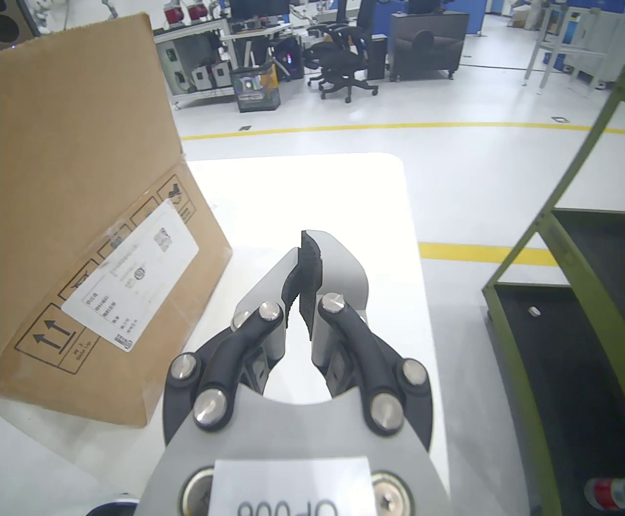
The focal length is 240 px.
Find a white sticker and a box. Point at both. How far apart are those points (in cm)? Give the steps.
White sticker: pixel (122, 294), depth ≈ 20.2 cm
Box: pixel (105, 210), depth ≈ 18.2 cm
Gap in the image plane ≈ 7.1 cm
Depth gap = 20.2 - 18.2 = 2.0 cm
Distance = sqrt(gap in the image plane^2 + depth gap^2) = sqrt(7.1^2 + 2.0^2) = 7.4 cm
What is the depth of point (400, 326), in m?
0.262
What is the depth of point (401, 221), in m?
0.369
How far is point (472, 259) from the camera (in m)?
1.017
